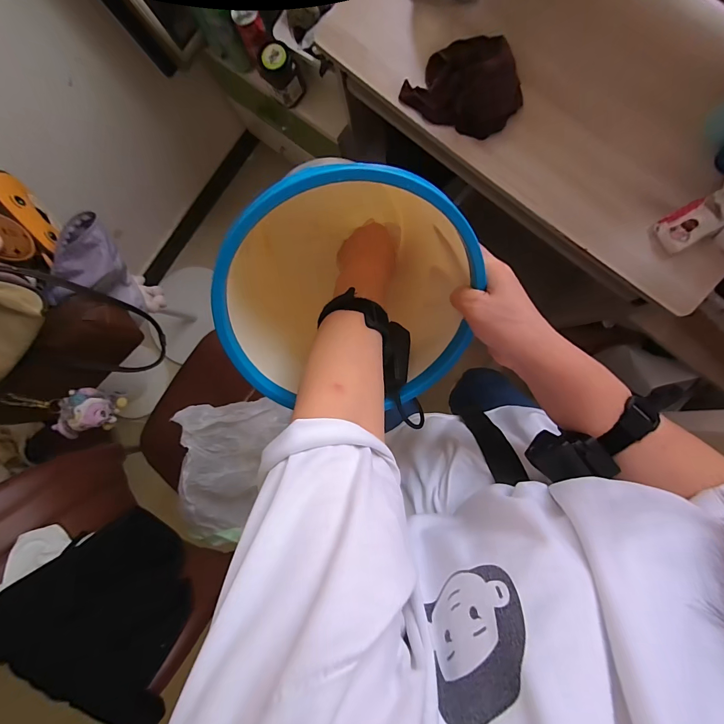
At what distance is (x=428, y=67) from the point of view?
0.606 m

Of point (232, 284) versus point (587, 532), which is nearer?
point (587, 532)

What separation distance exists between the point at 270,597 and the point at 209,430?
0.707m

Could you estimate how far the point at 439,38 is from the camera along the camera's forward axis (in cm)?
62.0

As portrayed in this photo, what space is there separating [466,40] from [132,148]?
1140 millimetres

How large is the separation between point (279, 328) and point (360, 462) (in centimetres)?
37.2

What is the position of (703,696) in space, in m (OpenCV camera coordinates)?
(0.130, 0.127, 0.135)

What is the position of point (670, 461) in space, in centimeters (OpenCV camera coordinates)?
(22.8, 7.4, 26.2)

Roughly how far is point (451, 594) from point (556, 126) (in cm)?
71.1

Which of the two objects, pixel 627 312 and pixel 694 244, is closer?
pixel 694 244

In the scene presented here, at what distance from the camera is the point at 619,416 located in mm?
269

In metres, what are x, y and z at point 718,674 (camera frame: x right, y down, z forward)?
(0.140, 0.123, 0.140)

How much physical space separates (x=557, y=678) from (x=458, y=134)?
685 millimetres

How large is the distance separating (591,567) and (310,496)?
0.140 metres

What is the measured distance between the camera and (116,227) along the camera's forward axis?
123.0cm

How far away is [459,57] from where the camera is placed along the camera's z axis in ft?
1.914

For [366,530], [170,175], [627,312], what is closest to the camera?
[366,530]

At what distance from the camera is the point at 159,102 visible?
3.897ft

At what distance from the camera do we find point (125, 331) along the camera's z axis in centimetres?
79.4

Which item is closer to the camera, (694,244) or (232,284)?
(232,284)

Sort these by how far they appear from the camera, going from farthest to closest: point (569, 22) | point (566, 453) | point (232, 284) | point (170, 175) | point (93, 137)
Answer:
1. point (170, 175)
2. point (93, 137)
3. point (569, 22)
4. point (232, 284)
5. point (566, 453)

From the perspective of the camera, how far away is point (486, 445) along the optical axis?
37.8 cm

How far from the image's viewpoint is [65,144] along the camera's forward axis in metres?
1.031
